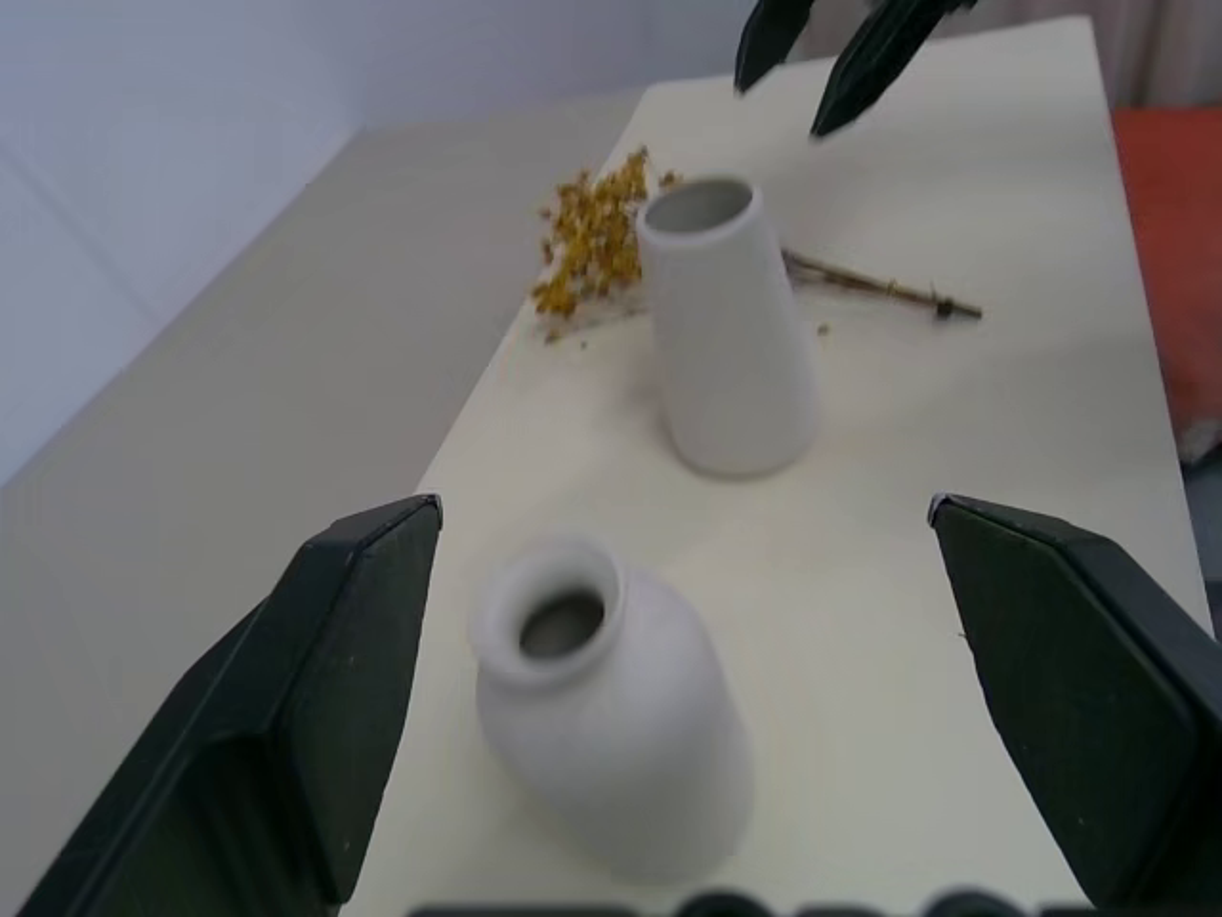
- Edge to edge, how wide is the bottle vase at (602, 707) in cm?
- About 6.8 cm.
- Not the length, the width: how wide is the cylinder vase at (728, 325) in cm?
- 6.5 cm, roughly.
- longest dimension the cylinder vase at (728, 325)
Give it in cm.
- Estimated 14.4 cm.
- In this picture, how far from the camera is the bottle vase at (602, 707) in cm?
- Roughly 19.6 cm from the viewpoint.
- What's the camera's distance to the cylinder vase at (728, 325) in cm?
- Looks like 32.7 cm.
